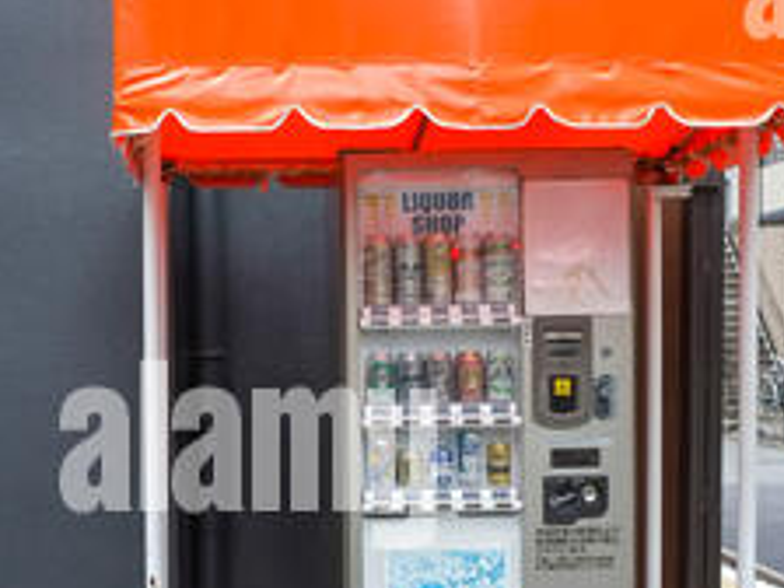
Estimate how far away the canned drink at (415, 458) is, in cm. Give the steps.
Endpoints: (417, 429), (416, 488)
Physical size: about 19.6 cm
Size in pixels = sqrt((417 - 416)^2 + (488 - 429)^2) = 59 px
Focal length: about 1500 px
Distance from the camera = focal length * physical size / size in pixels = 1500 * 19.6 / 59 = 498.3 cm
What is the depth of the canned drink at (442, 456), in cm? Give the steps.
Endpoints: (444, 430), (443, 490)
Physical size: about 19.6 cm
Size in pixels = sqrt((444 - 443)^2 + (490 - 430)^2) = 60 px
Distance from the camera = focal length * physical size / size in pixels = 1500 * 19.6 / 60 = 490.0 cm
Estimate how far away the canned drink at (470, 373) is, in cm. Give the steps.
Endpoints: (469, 350), (471, 403)
Physical size: about 17.2 cm
Size in pixels = sqrt((471 - 469)^2 + (403 - 350)^2) = 53 px
Distance from the camera = focal length * physical size / size in pixels = 1500 * 17.2 / 53 = 486.8 cm
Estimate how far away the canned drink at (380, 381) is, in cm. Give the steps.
Endpoints: (380, 350), (380, 406)
Physical size: about 18.3 cm
Size in pixels = 406 - 350 = 56 px
Distance from the camera = focal length * physical size / size in pixels = 1500 * 18.3 / 56 = 490.2 cm
